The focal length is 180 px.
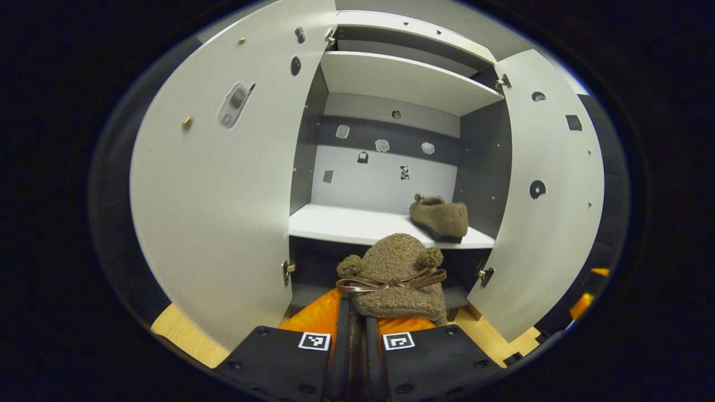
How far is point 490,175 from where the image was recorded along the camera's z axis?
1.268 ft

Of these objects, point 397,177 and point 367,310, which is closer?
point 367,310

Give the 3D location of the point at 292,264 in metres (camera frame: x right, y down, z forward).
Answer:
(-0.146, 0.154, 0.361)

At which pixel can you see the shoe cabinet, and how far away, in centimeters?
(408, 84), 39.3 centimeters

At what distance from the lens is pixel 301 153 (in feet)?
1.285

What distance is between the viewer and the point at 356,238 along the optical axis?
33.0 centimetres

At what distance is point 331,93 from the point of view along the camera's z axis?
506 millimetres

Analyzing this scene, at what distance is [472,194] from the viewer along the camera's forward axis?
47.1cm

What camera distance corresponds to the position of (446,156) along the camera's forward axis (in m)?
0.559

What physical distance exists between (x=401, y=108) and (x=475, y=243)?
52.6 centimetres

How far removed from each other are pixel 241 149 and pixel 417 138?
1.805ft

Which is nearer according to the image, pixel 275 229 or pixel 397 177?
pixel 275 229

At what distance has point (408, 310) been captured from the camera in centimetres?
8.4

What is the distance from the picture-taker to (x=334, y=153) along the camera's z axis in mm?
555

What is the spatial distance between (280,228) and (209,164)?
212mm

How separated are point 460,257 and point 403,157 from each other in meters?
0.417

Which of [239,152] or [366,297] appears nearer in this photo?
[366,297]

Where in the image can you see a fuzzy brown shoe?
[397, 276]

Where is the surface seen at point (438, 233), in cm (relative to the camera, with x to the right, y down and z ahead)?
(15.6, 6.4, 31.4)
